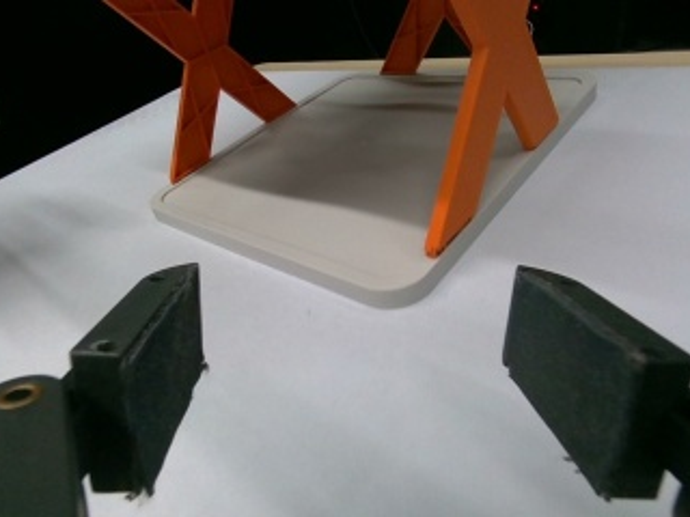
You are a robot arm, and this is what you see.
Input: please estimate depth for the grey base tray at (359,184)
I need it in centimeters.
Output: 30.1 cm
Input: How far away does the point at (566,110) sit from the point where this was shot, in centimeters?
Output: 31.5 cm
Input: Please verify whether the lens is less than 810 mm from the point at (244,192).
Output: yes
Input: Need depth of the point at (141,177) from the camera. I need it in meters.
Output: 0.419 m
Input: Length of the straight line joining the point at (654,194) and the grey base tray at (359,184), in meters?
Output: 0.157 m
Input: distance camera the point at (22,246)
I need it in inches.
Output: 14.3 in
